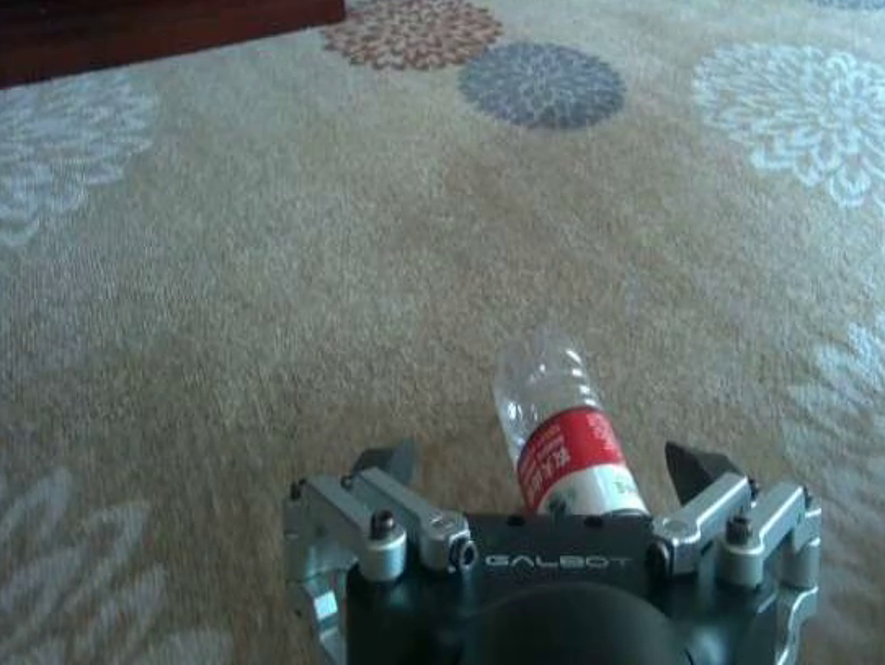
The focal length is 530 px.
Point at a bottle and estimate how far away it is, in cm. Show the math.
Pixel: (564, 451)
Edges: (510, 455), (606, 415)
Span in pixels = sqrt((606 - 510)^2 + (455 - 415)^2) = 104 px
Physical span: about 6.3 cm
Depth = focal length * physical span / span in pixels = 530 * 6.3 / 104 = 32.1 cm
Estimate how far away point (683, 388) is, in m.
0.416
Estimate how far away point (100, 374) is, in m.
0.392
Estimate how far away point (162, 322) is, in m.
0.430
